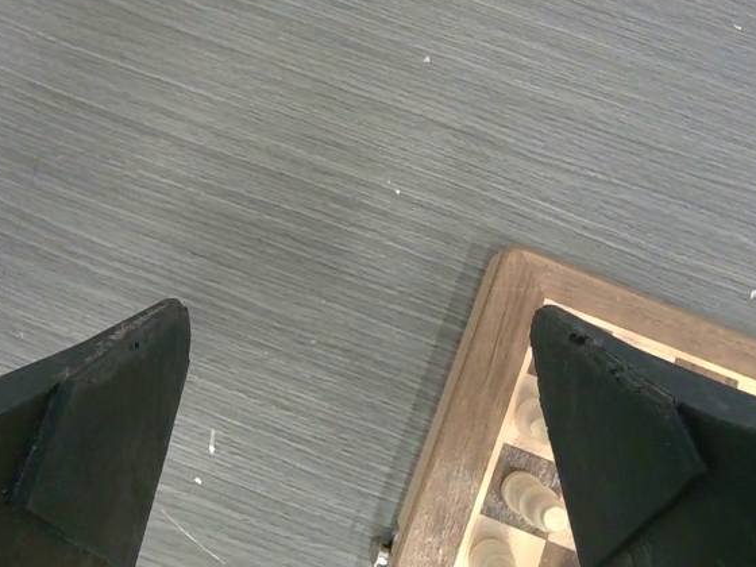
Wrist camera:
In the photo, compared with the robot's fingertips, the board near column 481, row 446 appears lower.
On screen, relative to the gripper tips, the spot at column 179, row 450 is lower.
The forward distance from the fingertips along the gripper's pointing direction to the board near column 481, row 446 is 1 centimeter.
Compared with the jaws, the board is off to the right.
